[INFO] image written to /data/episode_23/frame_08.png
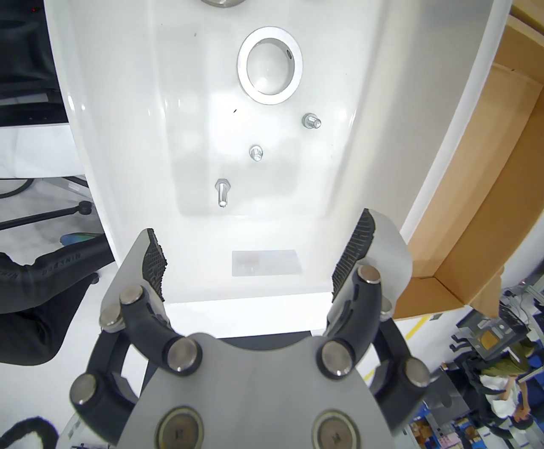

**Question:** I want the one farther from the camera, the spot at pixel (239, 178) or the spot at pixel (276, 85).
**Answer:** It's the spot at pixel (239, 178).

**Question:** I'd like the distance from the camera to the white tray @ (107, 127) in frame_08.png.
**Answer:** Looks like 0.167 meters.

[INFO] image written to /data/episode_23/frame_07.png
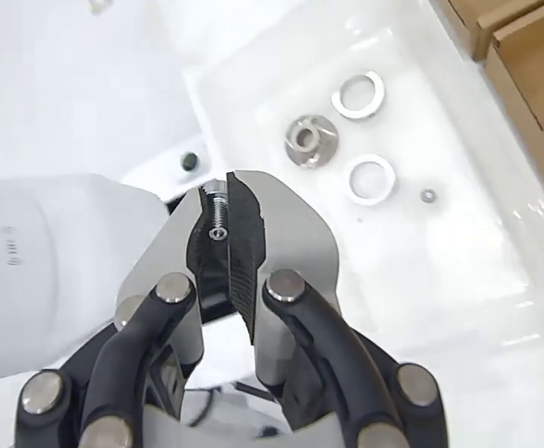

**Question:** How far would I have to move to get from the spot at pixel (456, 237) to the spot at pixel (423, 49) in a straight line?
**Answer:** Straight line: 0.180 meters.

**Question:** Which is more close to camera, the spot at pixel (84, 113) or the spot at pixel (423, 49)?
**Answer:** The spot at pixel (423, 49).

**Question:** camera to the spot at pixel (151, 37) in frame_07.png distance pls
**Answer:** 1.341 meters, roughly.

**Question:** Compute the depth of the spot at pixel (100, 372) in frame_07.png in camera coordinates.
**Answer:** Depth: 0.068 meters.

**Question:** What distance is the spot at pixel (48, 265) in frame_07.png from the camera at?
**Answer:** I'd estimate 0.341 meters.

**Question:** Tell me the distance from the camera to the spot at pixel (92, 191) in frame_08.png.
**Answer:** The spot at pixel (92, 191) in frame_08.png sits about 0.194 meters away.

